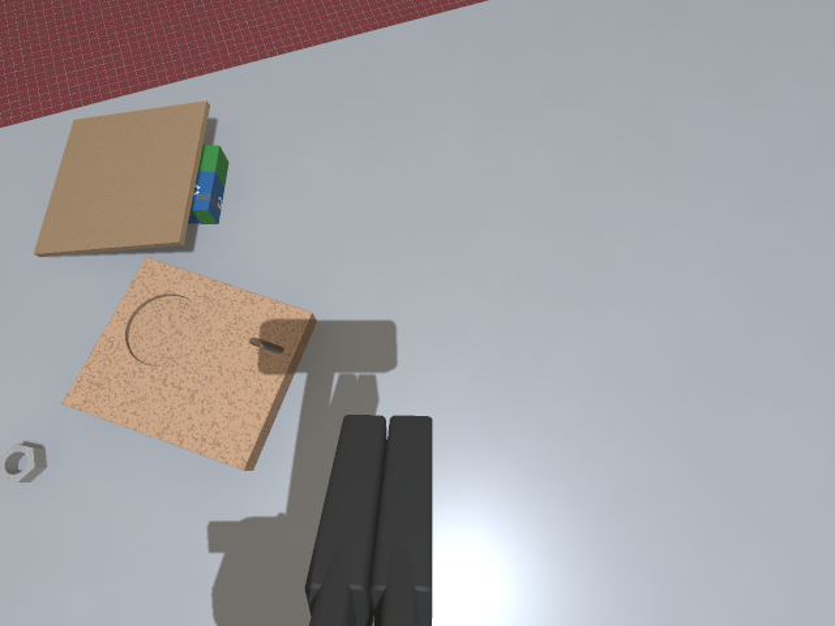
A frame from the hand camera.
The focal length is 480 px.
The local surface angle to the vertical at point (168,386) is 90 degrees.
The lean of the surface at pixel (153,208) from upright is 77 degrees.
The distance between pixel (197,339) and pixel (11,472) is 12 centimeters.
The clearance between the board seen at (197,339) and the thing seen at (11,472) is 3 centimeters.
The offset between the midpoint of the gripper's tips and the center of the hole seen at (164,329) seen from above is 16 centimeters.
